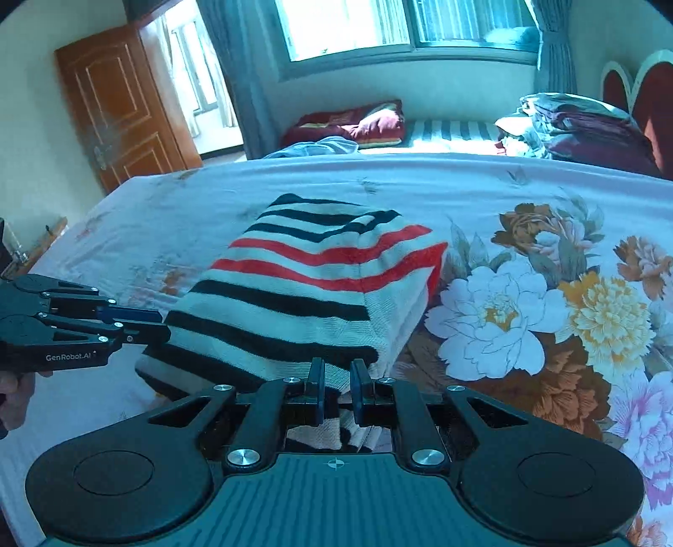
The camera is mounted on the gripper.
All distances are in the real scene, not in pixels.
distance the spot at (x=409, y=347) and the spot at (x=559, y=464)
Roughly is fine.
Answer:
21cm
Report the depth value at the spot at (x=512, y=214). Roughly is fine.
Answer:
35cm
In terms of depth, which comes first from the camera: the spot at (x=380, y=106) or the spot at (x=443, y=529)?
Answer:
The spot at (x=443, y=529)
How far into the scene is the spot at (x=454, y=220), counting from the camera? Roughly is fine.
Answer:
36cm
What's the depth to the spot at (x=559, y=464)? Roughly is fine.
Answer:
5cm
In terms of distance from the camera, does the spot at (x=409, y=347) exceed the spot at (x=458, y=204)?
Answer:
No
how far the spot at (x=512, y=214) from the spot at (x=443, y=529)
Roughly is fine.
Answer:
39cm
